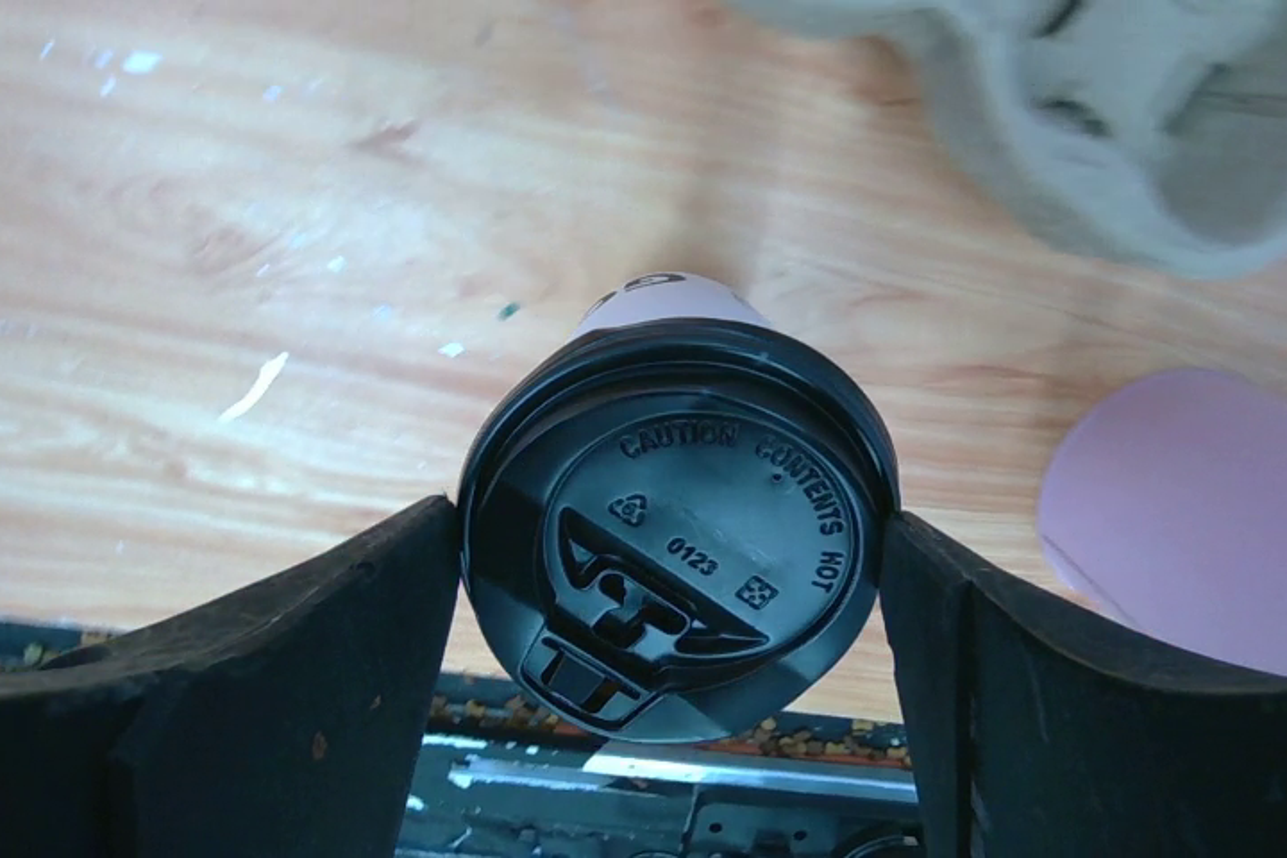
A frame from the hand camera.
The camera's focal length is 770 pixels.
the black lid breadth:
7.4 centimeters.
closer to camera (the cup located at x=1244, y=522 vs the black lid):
The black lid.
